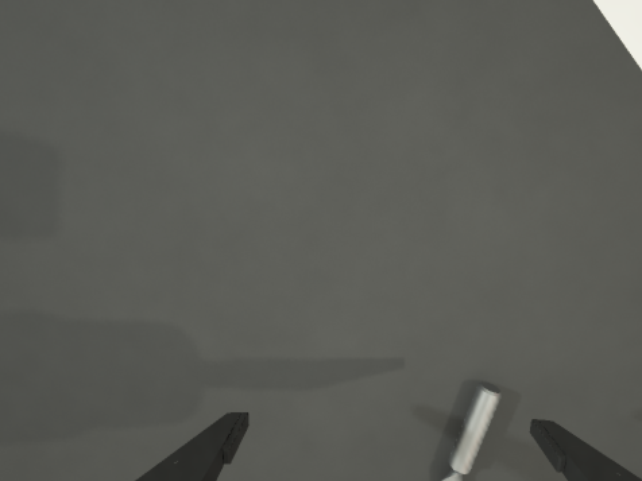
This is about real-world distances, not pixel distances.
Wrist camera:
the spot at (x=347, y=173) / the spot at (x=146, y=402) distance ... 5.2 inches
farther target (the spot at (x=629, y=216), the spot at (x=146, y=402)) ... the spot at (x=146, y=402)
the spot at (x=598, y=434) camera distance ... 5.7 inches
